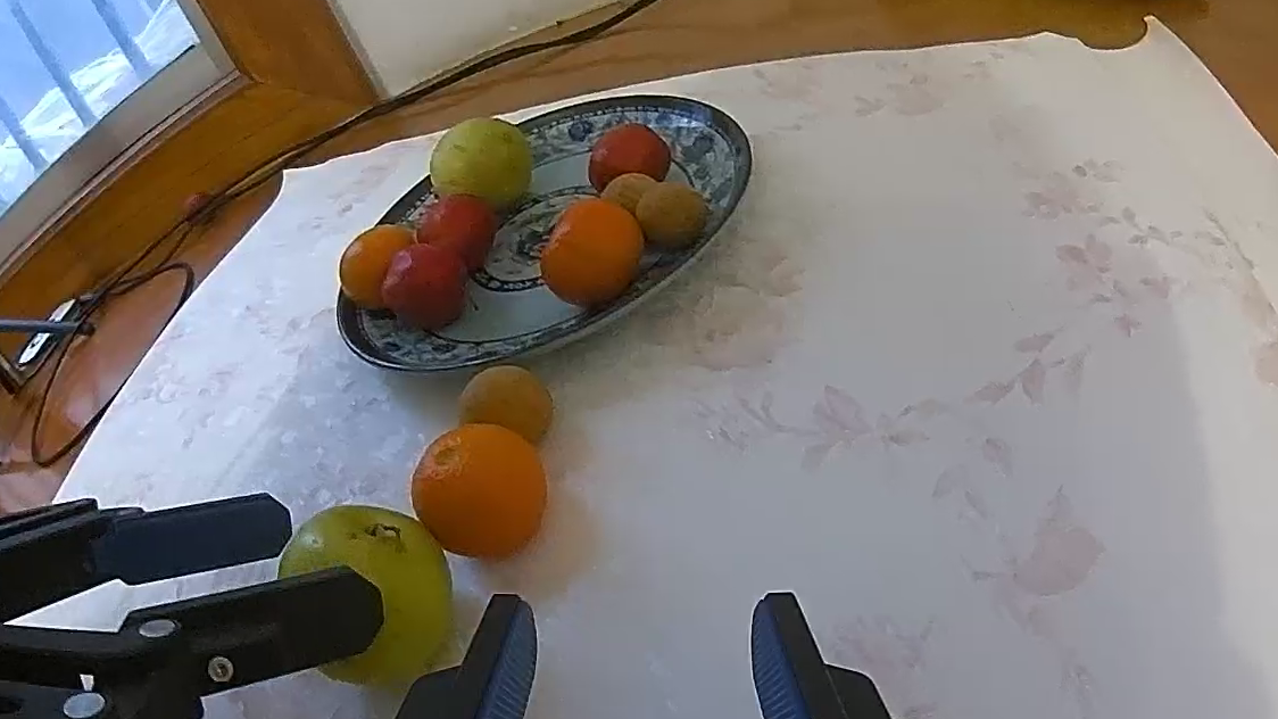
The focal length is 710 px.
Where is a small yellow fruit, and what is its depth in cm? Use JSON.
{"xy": [504, 395], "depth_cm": 19.7}
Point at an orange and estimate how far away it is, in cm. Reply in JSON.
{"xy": [478, 482], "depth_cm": 17.4}
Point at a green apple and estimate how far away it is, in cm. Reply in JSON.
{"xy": [484, 159], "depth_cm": 27.2}
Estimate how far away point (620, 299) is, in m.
0.224
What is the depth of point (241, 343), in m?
0.322
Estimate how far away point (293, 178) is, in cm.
47.1
